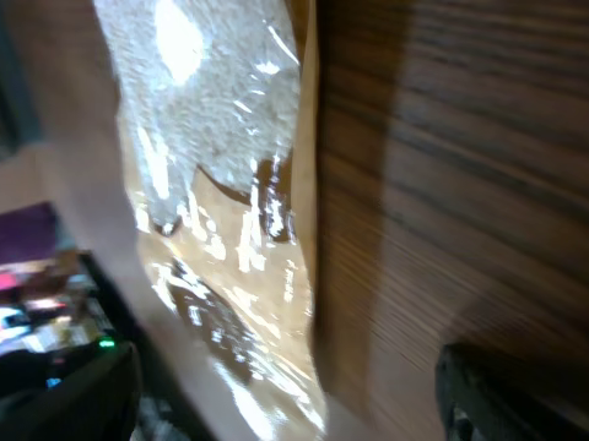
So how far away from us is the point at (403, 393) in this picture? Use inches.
That's 4.7 inches.

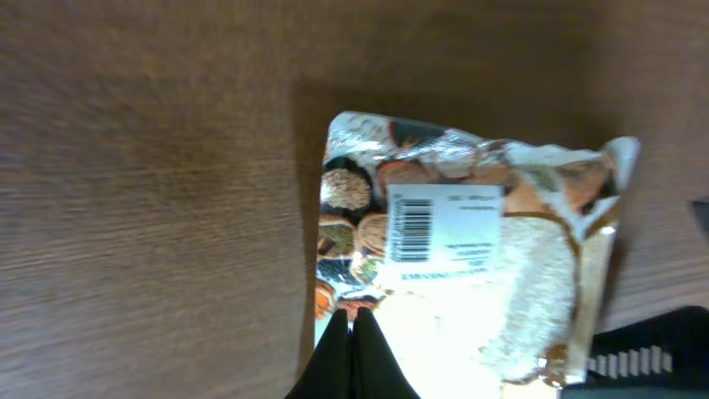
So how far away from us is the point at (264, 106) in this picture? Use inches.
That's 4.9 inches.

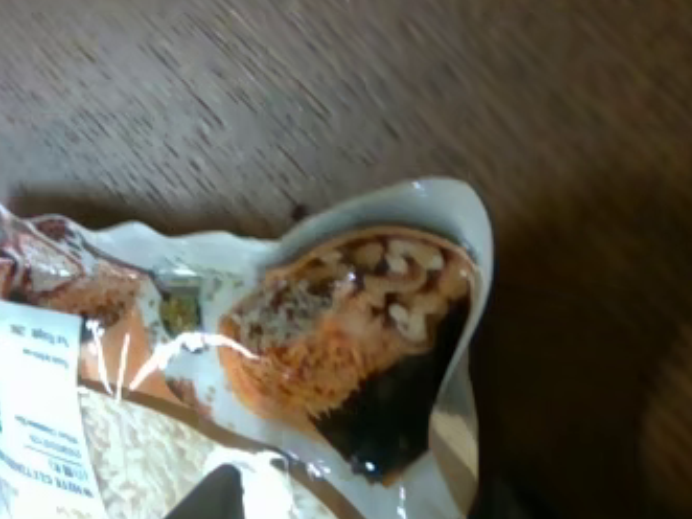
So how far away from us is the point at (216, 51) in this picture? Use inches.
That's 4.7 inches.

